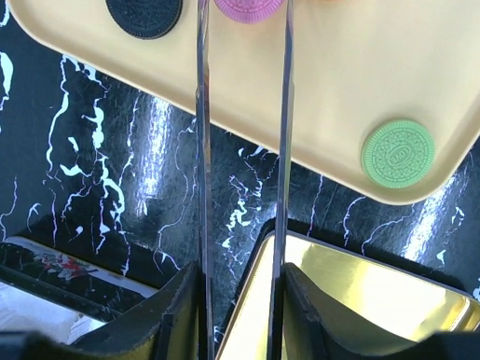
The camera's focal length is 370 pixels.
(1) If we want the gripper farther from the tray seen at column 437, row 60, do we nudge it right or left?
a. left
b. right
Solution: a. left
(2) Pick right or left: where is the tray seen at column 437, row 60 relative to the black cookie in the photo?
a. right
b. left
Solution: a. right
